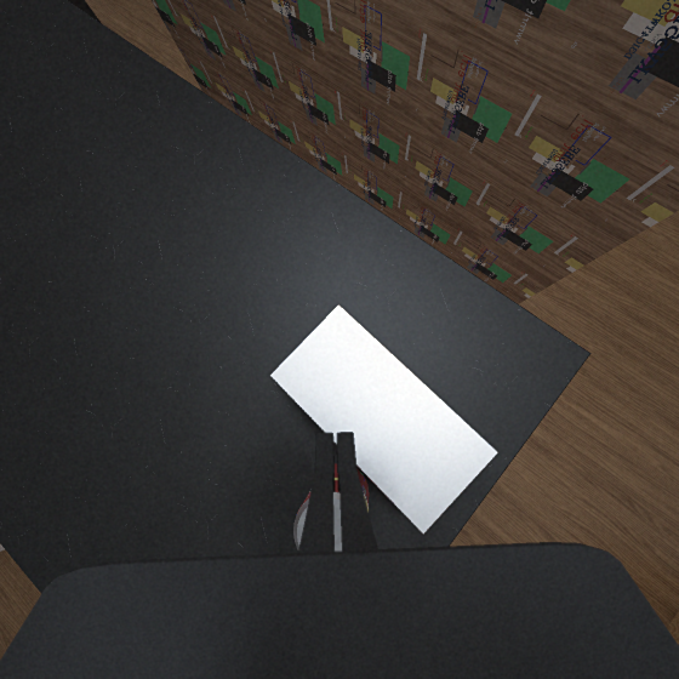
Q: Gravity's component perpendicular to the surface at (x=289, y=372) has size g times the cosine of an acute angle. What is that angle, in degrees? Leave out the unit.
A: 0
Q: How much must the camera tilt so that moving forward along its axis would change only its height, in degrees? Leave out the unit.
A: 11
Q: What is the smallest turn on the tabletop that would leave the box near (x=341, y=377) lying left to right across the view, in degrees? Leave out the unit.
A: 44
